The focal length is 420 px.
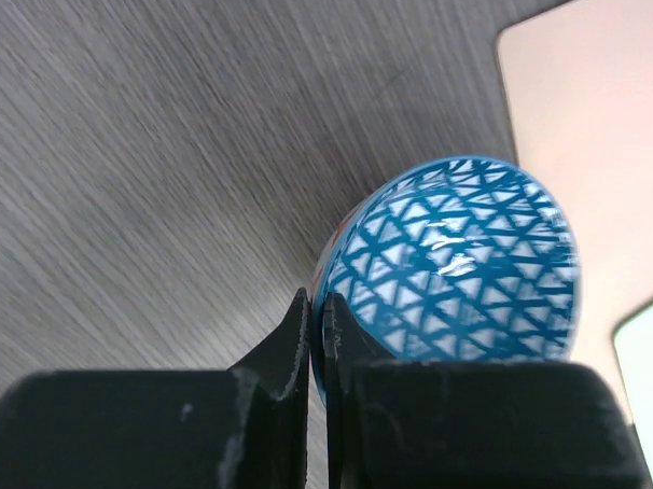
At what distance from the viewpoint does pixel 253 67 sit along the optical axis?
160 mm

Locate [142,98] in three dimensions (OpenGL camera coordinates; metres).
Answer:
(-0.066, 0.053, -0.152)

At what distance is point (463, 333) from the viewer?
0.605ft

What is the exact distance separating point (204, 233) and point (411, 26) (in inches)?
4.74

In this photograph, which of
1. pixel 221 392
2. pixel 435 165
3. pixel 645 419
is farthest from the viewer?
pixel 645 419

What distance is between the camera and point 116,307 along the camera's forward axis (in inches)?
6.83

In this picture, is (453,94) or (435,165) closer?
(435,165)

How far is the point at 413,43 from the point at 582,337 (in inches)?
8.42

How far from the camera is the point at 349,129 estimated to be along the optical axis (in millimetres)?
180

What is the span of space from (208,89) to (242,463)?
0.495 feet

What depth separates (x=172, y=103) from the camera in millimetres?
156

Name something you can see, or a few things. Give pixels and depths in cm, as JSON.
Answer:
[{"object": "small blue patterned bowl", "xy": [460, 261], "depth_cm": 18.7}, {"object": "counter", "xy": [146, 148], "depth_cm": 15.8}]

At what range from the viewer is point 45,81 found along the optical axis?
0.466 feet

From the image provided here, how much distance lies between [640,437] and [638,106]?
266mm

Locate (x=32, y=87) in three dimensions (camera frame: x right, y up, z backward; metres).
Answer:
(-0.098, 0.053, -0.142)

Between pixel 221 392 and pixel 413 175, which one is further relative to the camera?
pixel 413 175

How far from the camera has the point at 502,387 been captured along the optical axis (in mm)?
33

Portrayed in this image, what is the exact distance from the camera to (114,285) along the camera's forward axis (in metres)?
0.171
